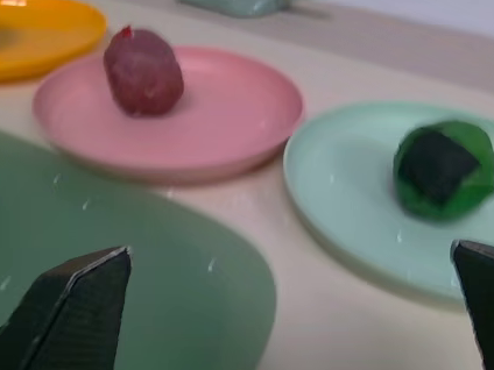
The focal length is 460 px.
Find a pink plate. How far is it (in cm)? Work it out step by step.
Pixel: (238, 112)
Edge pixels: (43, 128), (302, 104)
Size in pixels = √((302 - 43)² + (128 - 104)²) = 260 px
Actual size ≈ 18.3 cm
Depth = focal length · actual size / size in pixels = 460 · 18.3 / 260 = 32.4 cm
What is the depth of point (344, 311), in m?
0.218
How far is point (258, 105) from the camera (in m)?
0.357
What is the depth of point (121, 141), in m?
0.317
